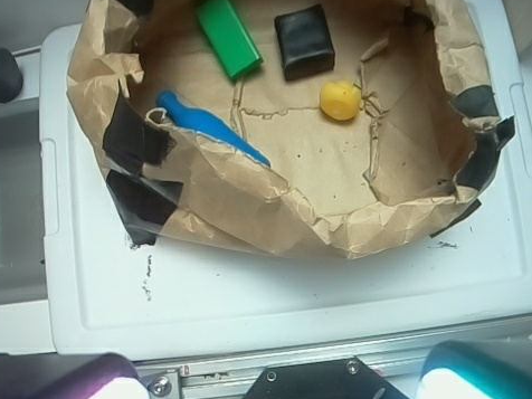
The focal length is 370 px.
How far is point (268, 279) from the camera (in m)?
0.289
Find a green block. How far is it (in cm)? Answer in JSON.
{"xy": [228, 34], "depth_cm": 28.5}
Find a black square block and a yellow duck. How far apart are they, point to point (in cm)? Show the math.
Black square block: at (303, 41), depth ≈ 28.3 cm
Yellow duck: at (340, 100), depth ≈ 27.5 cm
Difference in the image plane ≈ 5.7 cm
Depth difference = 28.3 − 27.5 = 0.8 cm
Total distance = √(difference in the image plane² + depth difference²) = √(5.7² + 0.8²) = 5.8 cm
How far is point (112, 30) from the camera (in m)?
0.208
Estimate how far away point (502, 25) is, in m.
0.302
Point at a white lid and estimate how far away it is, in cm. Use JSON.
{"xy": [268, 296], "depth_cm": 28.8}
